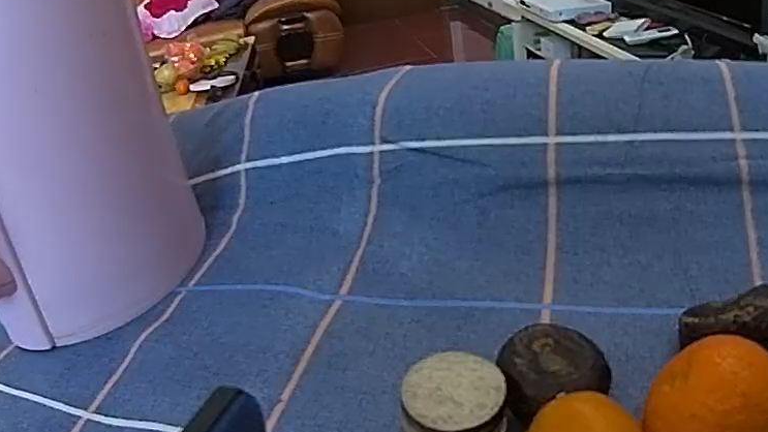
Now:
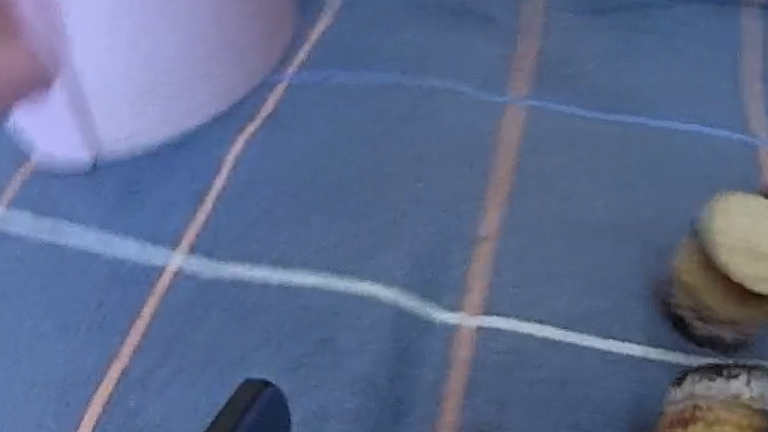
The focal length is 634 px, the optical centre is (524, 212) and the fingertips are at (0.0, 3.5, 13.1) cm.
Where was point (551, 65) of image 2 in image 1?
[371, 266]
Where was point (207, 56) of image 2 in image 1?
[125, 271]
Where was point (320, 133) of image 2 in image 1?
[197, 329]
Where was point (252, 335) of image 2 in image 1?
out of view
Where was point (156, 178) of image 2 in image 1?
[87, 359]
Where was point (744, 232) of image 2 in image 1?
[435, 382]
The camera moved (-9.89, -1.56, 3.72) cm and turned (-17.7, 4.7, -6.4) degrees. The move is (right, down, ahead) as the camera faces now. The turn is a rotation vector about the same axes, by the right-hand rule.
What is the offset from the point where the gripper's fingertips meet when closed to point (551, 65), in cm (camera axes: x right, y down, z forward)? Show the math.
Match in image 1: (371, 266)
Lens distortion: small
With the camera's turn undone = (371, 266) rotated by (17.7, -4.7, 6.4) degrees = (316, 45)
Shift in x = 316 - 551 = -235 px
Pixels from centre = 316 - 524 = -208 px
Depth = (focal length * move right - pixels from centre * move ahead) / shift = (634 * (-9.89) - (-208) * 3.72) / (-235) = (-6270.26 - (-773.76)) / (-235) = -5496.5 / (-235) = 23.4 cm
Right of the camera = (x - centre x) * depth / focal length = (551 - 524) * 23.4 / 634 = 1.0 cm
Down from the camera = (y - centre y) * depth / focal length = (65 - 212) * 23.4 / 634 = -5.4 cm
Offset = (right, down, depth) - fingertips = (1.0, -5.4, 23.4) - (0.0, 3.5, 13.1) = (1.0, -8.9, 10.3) cm
Between the fingers? no
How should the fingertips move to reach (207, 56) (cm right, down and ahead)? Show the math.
Match in image 1: (125, 271)
Lens distortion: too large to triangulate
Depth ≈ 19.7 cm
Right of the camera ≈ -11.1 cm
Down from the camera ≈ -5.4 cm
Offset = (right, down, depth) - fingertips = (-11.1, -5.4, 19.7) - (0.0, 3.5, 13.1) = (-11.1, -8.9, 6.6) cm
Between the fingers? no
